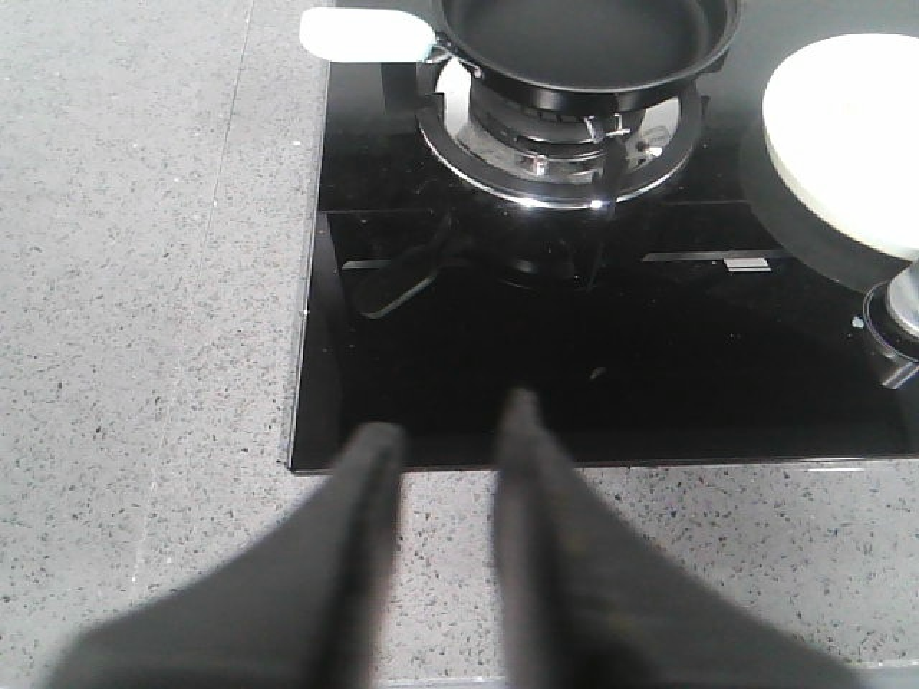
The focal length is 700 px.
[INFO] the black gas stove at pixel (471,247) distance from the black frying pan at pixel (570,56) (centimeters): 11
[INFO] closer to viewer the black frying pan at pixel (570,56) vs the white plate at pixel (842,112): black frying pan
